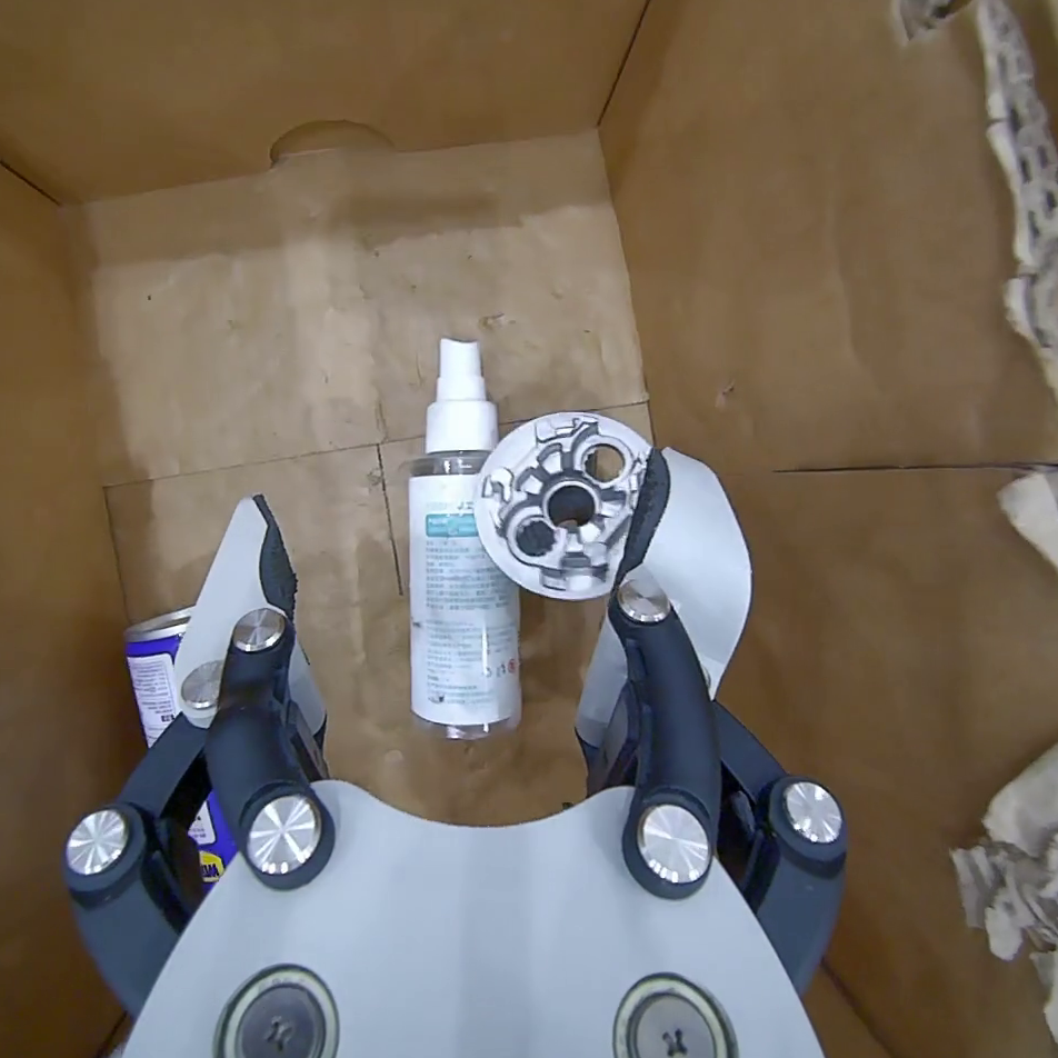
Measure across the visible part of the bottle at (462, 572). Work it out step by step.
Actual size ~ 13.3 cm
Edge pixels: (458, 340), (466, 738)
Apparent size = sqrt((466 - 458)**2 + (738 - 340)**2) = 398 px
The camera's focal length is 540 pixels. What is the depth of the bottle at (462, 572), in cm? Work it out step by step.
Depth = focal length * actual size / apparent size = 540 * 13.3 / 398 = 18.0 cm
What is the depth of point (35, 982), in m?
0.139
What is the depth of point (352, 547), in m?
0.210
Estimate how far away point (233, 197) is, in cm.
20.6
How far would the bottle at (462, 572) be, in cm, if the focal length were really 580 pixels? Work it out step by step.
Depth = focal length * actual size / apparent size = 580 * 13.3 / 398 = 19.4 cm
